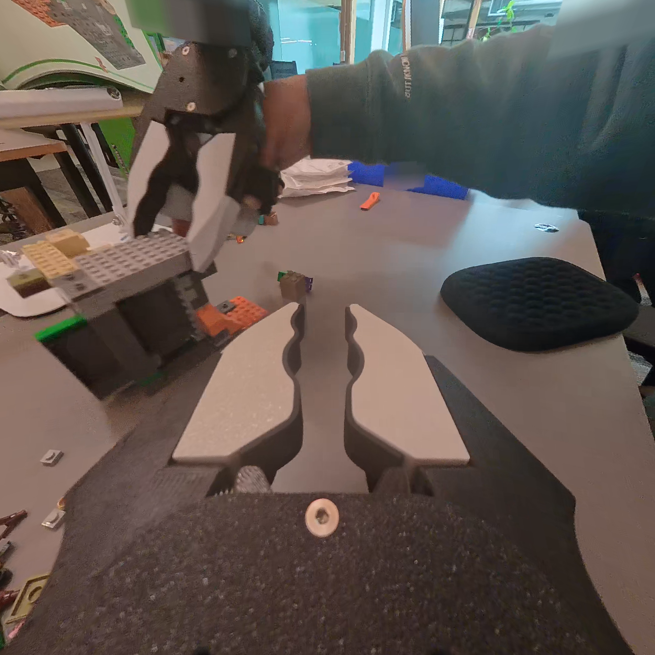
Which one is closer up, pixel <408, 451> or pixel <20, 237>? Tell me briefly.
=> That would be pixel <408, 451>.
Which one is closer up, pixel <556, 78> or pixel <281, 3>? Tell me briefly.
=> That would be pixel <556, 78>.
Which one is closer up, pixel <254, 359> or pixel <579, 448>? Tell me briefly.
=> That would be pixel <254, 359>.
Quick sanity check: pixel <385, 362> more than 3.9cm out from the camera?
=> Yes.
